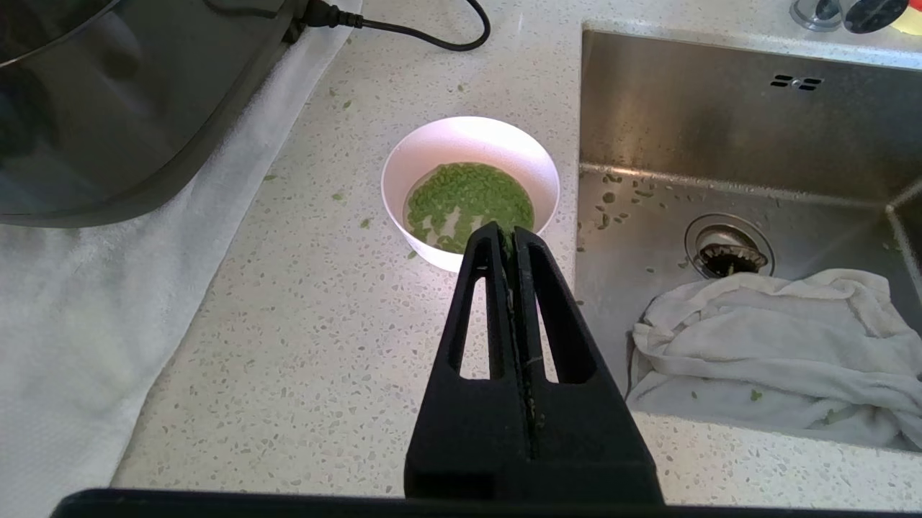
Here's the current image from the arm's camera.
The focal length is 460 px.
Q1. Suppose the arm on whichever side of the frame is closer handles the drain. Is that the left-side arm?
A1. no

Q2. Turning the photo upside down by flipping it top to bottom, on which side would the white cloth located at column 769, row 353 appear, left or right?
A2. right

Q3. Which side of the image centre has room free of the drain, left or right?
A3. left

